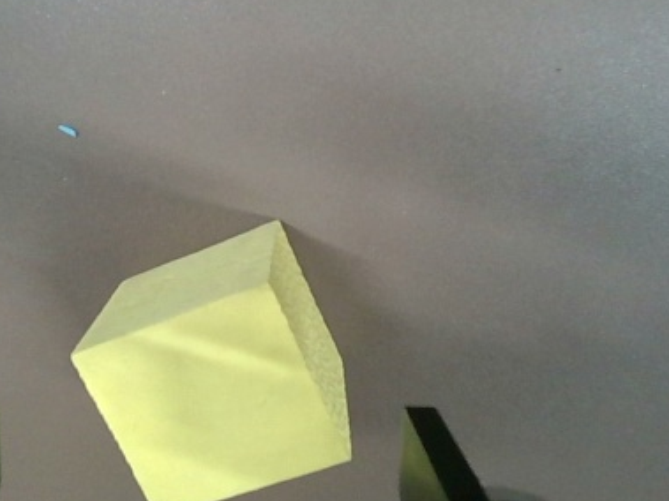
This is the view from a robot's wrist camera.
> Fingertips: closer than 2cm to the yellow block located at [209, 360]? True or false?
false
